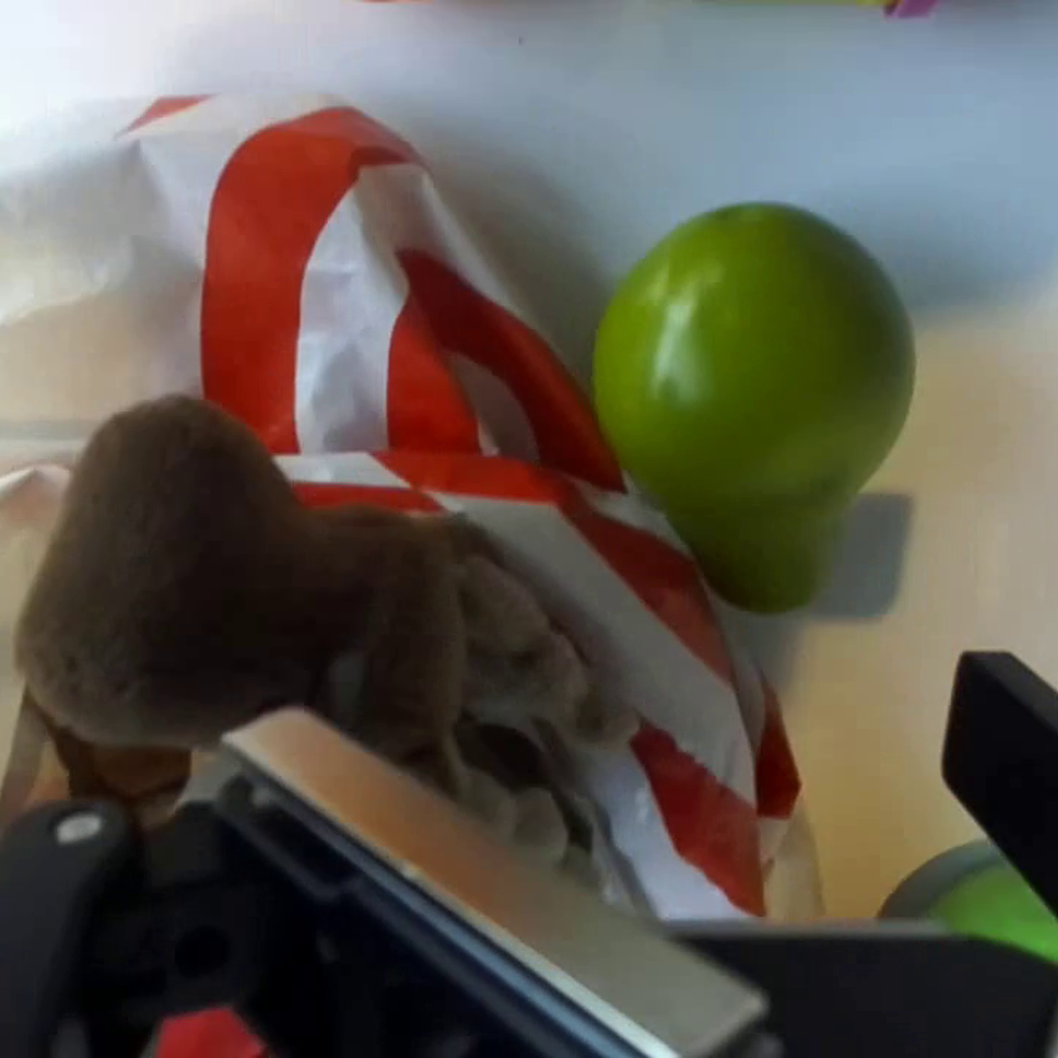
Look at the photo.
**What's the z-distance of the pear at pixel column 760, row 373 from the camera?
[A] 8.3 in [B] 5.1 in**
A

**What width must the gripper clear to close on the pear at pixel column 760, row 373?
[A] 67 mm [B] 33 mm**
A

